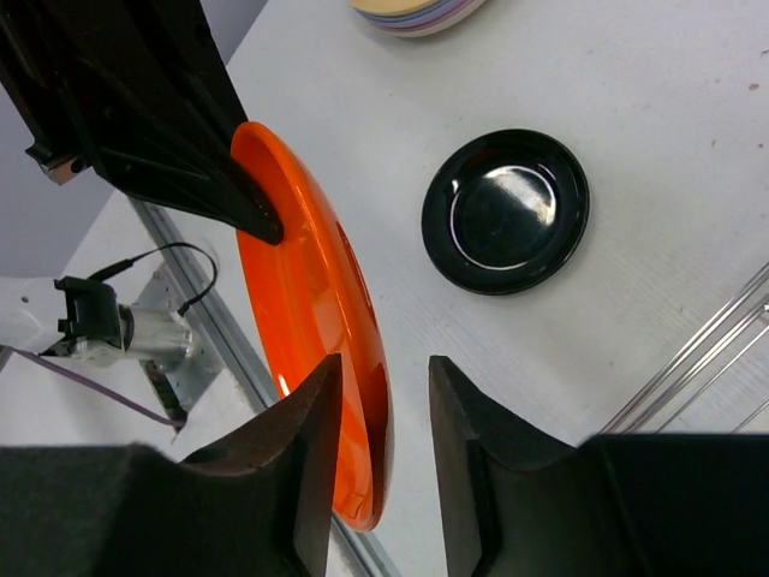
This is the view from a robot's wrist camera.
Is the orange plate located at (310,303) closer to the camera or farther from it than the black plate located at (506,209)?
Answer:
closer
If the black plate located at (506,209) were picked up and set down at the orange plate located at (310,303), which way would it have moved across the image: left or right?
Answer:
left
To land on the orange plate located at (310,303), should the black plate located at (506,209) move up or down on screen?
Answer:
down
